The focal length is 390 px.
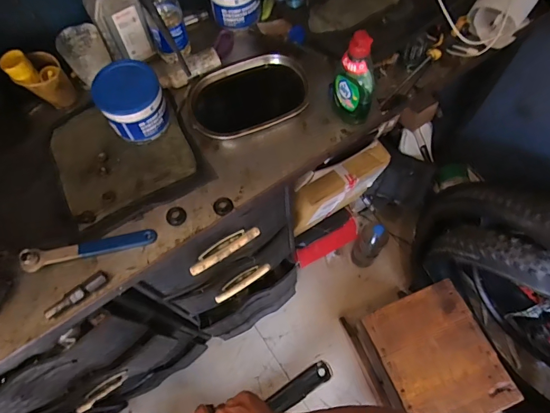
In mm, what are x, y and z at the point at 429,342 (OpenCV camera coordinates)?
(365, 321, 930)

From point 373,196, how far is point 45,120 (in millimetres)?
921

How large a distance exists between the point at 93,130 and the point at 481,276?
1229mm

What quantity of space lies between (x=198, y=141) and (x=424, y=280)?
36.98 inches

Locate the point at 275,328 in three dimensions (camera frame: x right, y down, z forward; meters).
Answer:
(0.003, 0.418, 1.345)

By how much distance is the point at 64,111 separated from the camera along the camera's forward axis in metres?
0.719

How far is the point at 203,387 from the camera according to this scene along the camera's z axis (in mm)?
1305

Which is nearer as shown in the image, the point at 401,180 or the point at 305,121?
the point at 305,121

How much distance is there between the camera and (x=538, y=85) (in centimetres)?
88.2

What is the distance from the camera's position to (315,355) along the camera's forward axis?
1.315 m

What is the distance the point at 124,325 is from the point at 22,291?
17.7cm

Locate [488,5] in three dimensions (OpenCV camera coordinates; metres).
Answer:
(0.383, -0.360, 0.706)

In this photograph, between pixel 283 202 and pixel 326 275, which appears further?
pixel 326 275

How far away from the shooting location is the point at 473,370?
906 mm

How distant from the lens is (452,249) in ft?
3.435

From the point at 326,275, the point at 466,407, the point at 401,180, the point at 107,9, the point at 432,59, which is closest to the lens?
the point at 107,9

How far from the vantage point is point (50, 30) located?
0.697 m

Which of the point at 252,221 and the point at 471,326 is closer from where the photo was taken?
the point at 252,221

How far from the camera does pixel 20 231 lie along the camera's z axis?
610 mm

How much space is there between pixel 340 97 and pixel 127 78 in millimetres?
337

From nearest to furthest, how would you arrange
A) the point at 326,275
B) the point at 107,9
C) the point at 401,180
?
the point at 107,9
the point at 401,180
the point at 326,275

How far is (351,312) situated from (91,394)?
84.2cm

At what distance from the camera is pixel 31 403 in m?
0.698
